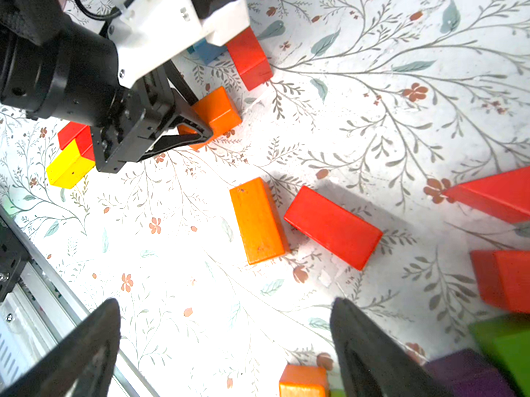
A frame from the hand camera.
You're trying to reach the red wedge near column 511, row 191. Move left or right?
right
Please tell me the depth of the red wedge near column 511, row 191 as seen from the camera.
14.1 cm
